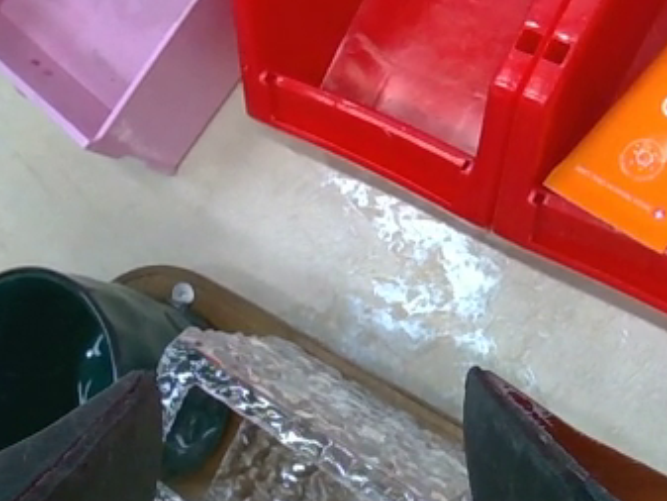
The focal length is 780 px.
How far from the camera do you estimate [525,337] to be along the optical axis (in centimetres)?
31.3

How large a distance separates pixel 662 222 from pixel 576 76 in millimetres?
55

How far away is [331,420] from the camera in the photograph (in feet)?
0.776

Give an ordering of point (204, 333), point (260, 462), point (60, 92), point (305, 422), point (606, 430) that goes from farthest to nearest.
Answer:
1. point (60, 92)
2. point (260, 462)
3. point (606, 430)
4. point (204, 333)
5. point (305, 422)

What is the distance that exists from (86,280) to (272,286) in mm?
103

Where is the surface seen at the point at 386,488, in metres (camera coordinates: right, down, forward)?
(0.015, 0.067, 0.216)

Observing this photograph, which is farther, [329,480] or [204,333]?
[329,480]

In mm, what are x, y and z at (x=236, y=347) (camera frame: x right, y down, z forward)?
(-33, 33, 262)

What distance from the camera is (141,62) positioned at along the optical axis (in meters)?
0.402

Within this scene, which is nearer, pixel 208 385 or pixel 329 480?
pixel 208 385

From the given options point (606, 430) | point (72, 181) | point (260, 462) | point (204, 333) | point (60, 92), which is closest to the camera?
point (204, 333)

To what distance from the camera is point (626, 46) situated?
283 millimetres

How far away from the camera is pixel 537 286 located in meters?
0.314

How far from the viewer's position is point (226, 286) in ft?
1.214

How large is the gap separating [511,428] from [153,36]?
0.341 meters

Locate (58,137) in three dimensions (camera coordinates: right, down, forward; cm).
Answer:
(-15.0, -6.1, 42.4)

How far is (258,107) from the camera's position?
1.098 feet

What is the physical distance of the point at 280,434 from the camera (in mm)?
229

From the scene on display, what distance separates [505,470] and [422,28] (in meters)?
0.267

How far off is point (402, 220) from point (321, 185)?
4.3 cm

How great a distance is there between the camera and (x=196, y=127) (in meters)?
0.377

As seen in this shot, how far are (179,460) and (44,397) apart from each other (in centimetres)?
7.5

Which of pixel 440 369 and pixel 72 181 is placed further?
pixel 72 181
